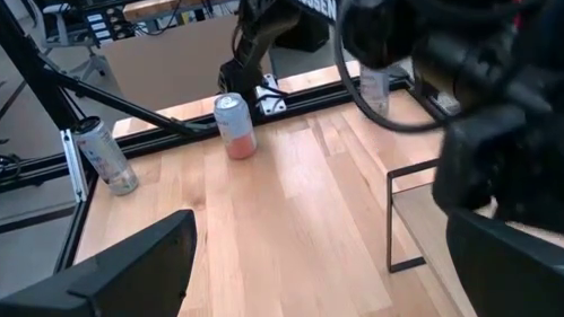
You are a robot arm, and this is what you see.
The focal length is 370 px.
> How far does the camera sit from the can @ (96,141) (cm)? Answer in JSON.
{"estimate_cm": 64.1}
> how long is the thing, the can @ (96,141)
Give it in cm. Answer in JSON.
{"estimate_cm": 15.7}
> Any idea how wide the can @ (96,141) is (cm)? Answer in JSON.
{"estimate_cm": 5.3}
